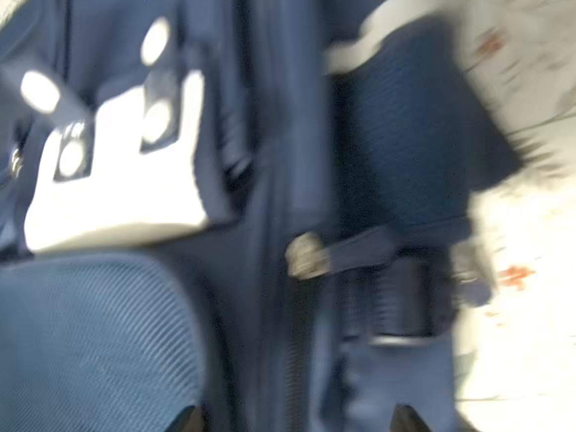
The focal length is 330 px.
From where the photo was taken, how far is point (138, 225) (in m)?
0.130

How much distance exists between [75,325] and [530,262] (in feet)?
0.693

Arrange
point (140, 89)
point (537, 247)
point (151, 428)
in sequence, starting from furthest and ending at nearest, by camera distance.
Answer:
point (537, 247)
point (140, 89)
point (151, 428)

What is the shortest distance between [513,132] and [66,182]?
218 mm

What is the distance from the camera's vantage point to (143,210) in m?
0.127

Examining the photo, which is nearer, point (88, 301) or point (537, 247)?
point (88, 301)

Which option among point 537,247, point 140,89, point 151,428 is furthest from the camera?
point 537,247

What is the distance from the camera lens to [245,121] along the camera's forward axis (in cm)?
12.1

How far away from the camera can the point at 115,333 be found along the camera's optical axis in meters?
0.122

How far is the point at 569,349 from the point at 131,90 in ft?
0.759

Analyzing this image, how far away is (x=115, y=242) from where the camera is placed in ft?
0.465

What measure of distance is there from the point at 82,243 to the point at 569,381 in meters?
0.238

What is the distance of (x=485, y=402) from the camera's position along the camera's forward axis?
173 mm

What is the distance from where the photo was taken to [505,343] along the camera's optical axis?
16.8cm

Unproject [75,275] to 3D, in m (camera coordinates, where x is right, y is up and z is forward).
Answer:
(-0.081, -0.021, 0.130)

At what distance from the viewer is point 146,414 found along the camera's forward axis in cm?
11.7

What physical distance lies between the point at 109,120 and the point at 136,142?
0.026m

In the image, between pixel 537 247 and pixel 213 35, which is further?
pixel 537 247

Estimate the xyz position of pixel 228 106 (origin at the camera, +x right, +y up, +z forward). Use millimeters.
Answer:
(-21, 37, 124)

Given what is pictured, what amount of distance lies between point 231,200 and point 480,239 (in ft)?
0.448

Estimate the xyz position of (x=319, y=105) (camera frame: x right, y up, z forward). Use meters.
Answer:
(0.011, 0.036, 0.120)

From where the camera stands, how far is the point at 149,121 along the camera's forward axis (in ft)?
0.426

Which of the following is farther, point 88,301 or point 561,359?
point 561,359
